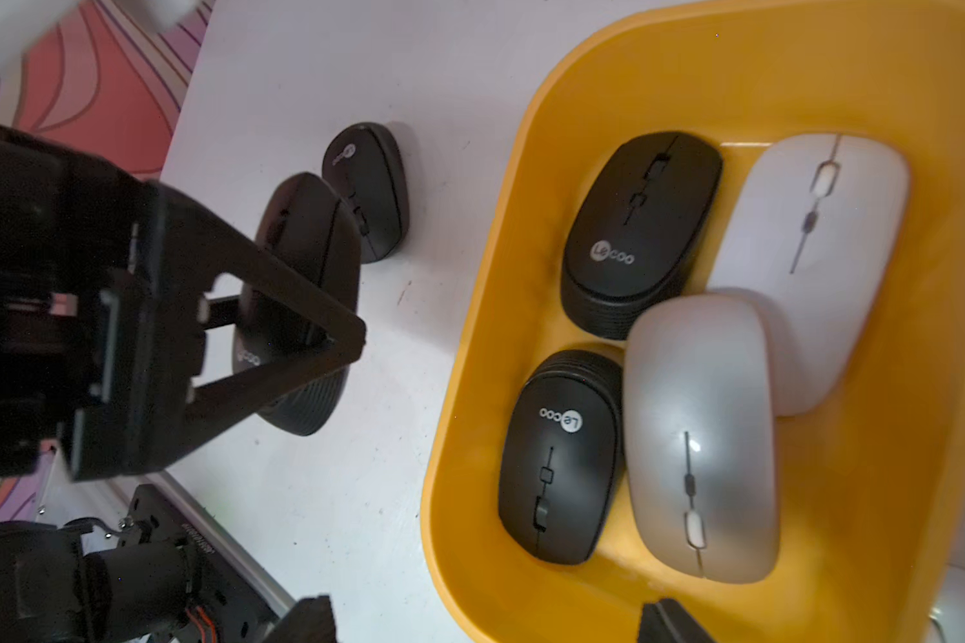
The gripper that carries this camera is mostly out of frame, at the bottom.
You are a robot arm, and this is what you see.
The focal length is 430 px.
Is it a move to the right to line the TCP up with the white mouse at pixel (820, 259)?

Yes

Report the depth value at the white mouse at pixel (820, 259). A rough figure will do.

~17 centimetres

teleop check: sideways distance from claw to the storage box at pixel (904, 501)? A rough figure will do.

Right: 12 centimetres

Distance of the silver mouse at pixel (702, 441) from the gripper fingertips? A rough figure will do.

~12 centimetres

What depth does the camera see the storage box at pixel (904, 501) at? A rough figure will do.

~13 centimetres

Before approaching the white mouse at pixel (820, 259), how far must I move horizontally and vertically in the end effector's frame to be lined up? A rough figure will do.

Right: 13 centimetres, up: 5 centimetres

